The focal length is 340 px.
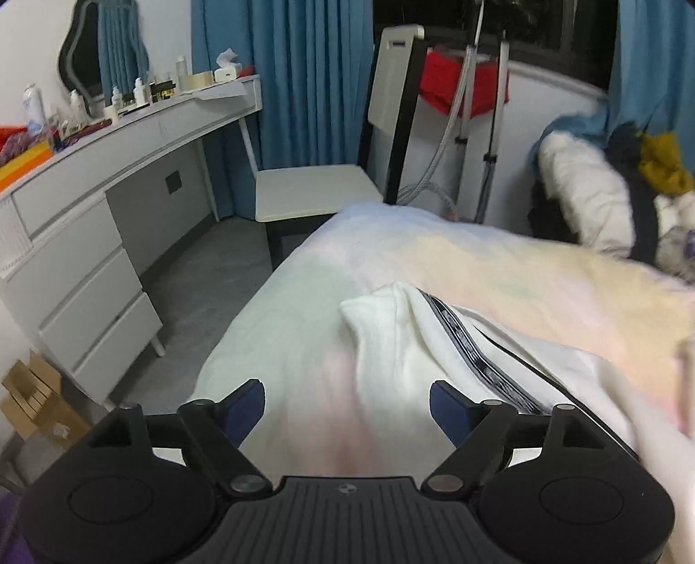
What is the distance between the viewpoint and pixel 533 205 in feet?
4.019

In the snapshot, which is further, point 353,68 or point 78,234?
point 353,68

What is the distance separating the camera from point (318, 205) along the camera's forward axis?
3.453 ft

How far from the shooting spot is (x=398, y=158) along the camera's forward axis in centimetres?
97.3

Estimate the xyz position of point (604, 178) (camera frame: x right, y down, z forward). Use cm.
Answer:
(78.6, -33.7, 77.8)

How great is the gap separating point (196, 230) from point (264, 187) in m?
0.757

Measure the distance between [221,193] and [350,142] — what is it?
793mm

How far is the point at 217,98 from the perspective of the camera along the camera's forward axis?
1102mm

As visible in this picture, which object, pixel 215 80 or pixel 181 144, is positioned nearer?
pixel 181 144

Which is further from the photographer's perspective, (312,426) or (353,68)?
(353,68)

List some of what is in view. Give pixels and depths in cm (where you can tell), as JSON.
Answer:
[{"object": "bed", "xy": [299, 307], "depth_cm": 32.8}, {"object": "white garment", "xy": [403, 334]}]

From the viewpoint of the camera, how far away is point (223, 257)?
5.145ft

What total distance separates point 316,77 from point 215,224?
98.9 cm

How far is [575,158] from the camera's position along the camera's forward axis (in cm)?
84.6

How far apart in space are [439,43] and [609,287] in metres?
1.140

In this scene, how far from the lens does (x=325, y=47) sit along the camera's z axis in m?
1.199

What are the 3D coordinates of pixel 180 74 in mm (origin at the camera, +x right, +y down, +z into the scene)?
(-747, -954, 1171)

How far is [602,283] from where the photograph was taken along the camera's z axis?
37.1 centimetres
